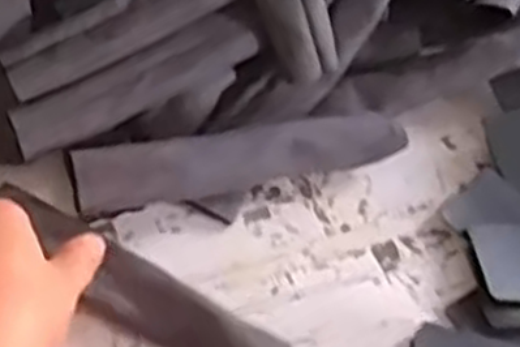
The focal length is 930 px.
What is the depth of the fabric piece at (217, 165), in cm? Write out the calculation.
Endpoints: (73, 186), (408, 139)
Real span ≈ 18.3 cm
Span in pixels = √((408 − 73)² + (186 − 139)²) = 338 px
Depth = focal length × real span ÷ span in pixels = 930 × 18.3 ÷ 338 = 50.4 cm
